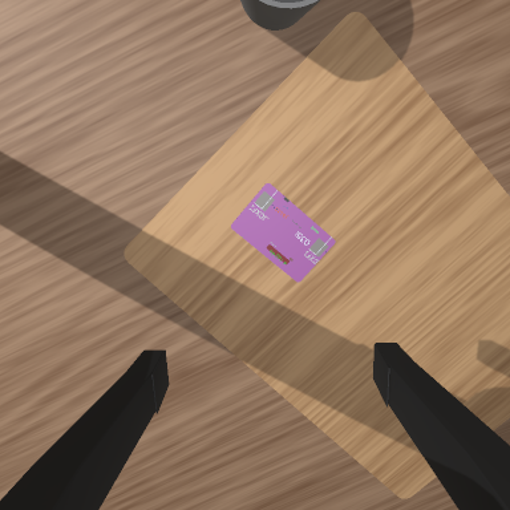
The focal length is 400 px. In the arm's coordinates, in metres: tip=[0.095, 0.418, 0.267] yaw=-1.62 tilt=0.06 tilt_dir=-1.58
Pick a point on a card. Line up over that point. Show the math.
Card: at (283, 233)
Spot straight below the gripper: (254, 256)
Offset right in the picture: about 0.028 m
Offset up in the picture: about 0.021 m
Picture right, in the arm's axes = (cos(yaw), sin(yaw)) = (cos(-1.62), sin(-1.62)) = (-0.049, -0.999)
Picture up, in the arm's axes = (-sin(yaw), cos(yaw)) = (0.999, -0.049)
Move = offset right * picture right + offset up * picture up = 0.028 * (-0.049, -0.999) + 0.021 * (0.999, -0.049) = (0.020, -0.029) m
New position = tip + move = (0.095, 0.418) + (0.020, -0.029) = (0.115, 0.389) m
Distance to move = sqrt(0.020^2 + (-0.029)^2) = 0.035 m
Lined up before the move (within 0.02 m)? 0.035 >= 0.02, so no
